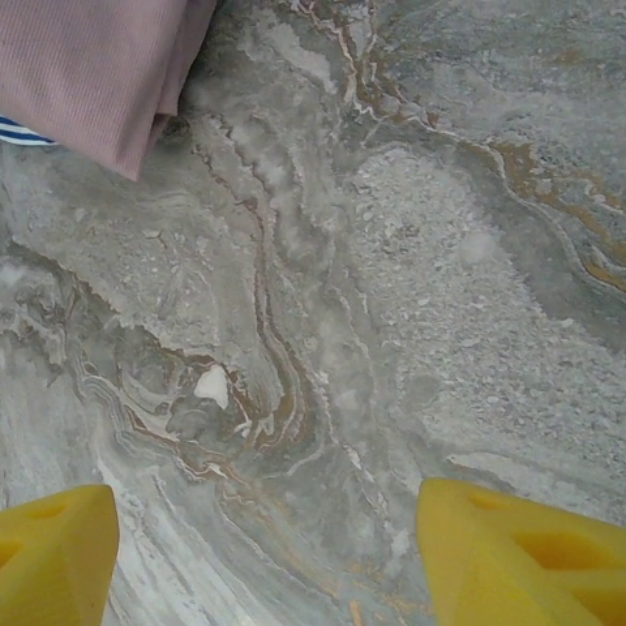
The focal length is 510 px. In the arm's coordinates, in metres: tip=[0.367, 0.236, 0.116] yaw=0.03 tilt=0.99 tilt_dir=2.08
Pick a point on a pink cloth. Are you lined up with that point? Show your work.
Pink cloth: at (90, 72)
Spot straight below the gripper: (436, 510)
Offset right in the picture ≈ -0.115 m
Offset up in the picture ≈ 0.202 m
Picture right, in the arm's axes = (cos(yaw), sin(yaw)) = (cos(0.03), sin(0.03)) = (1.000, 0.030)
Picture up, in the arm's axes = (-sin(yaw), cos(yaw)) = (-0.030, 1.000)
Move = offset right × picture right + offset up × picture up = -0.115 × (1.000, 0.030) + 0.202 × (-0.030, 1.000) = (-0.121, 0.199) m
Target = tip + move = (0.367, 0.236) + (-0.121, 0.199) = (0.246, 0.435) m
Length of the move = √((-0.121)² + 0.199²) = 0.233 m
Lined up (within 0.02 m)? 0.233 ≥ 0.02, so no
